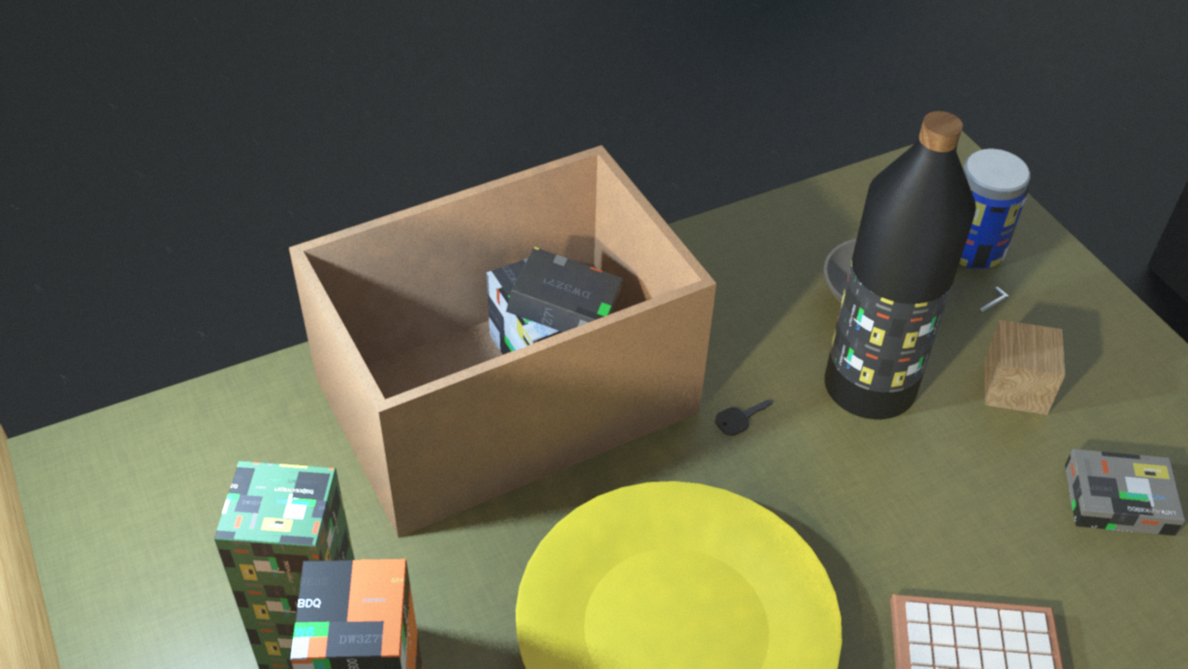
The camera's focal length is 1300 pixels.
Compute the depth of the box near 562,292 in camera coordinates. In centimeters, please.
114.5
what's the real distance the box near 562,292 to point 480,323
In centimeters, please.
15.4
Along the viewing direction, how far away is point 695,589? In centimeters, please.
107.6
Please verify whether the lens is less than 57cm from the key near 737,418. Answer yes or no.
No
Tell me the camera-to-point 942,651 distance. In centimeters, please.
102.9
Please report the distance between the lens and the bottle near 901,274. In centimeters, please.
107.0
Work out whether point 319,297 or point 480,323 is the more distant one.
point 480,323
